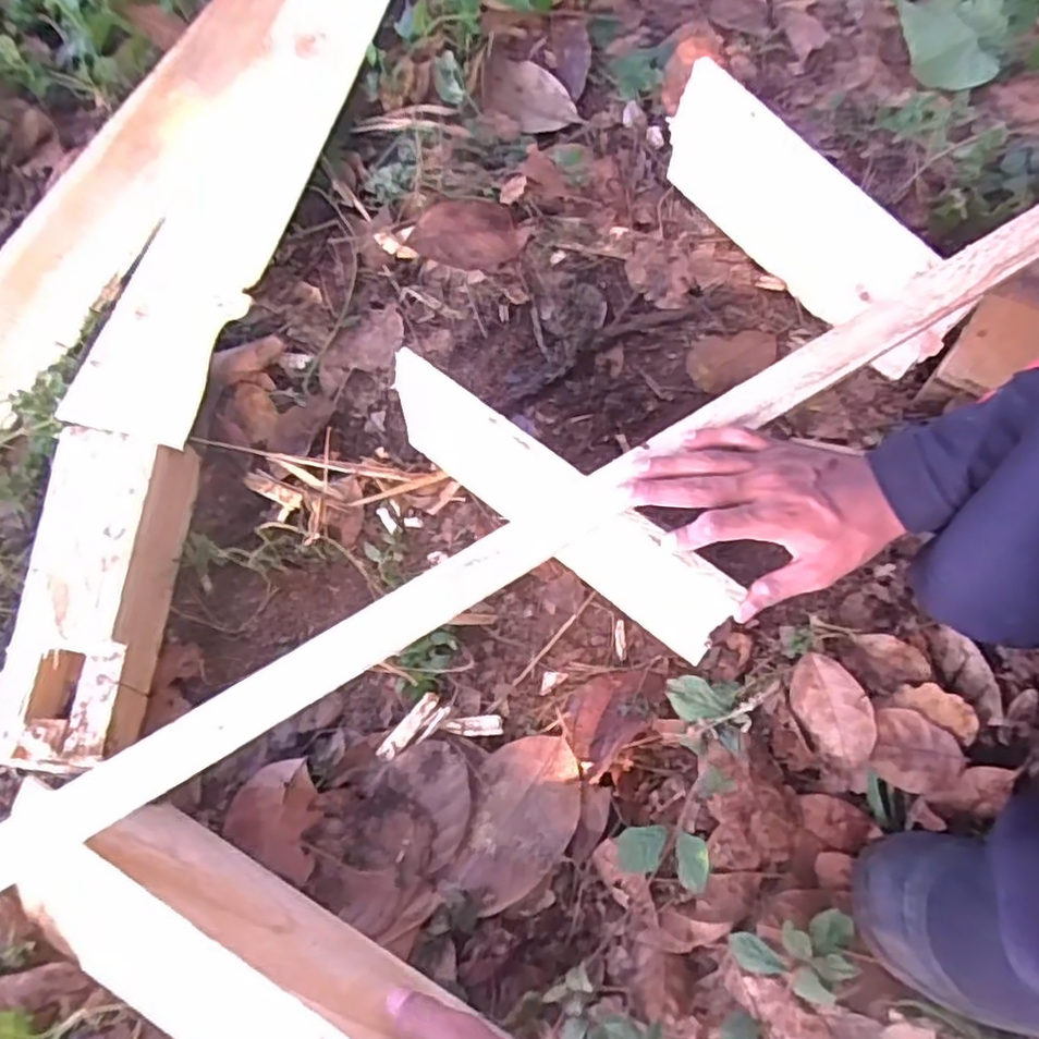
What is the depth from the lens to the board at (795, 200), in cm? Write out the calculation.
Edges: (676, 111), (942, 343)
Real size across the line of sight ≈ 30.6 cm
Size in pixels = √((942 − 676)² + (343 − 111)²) = 353 px
Focal length ≈ 720 px
Distance = focal length × real size / size in pixels = 720 × 30.6 / 353 = 62.4 cm
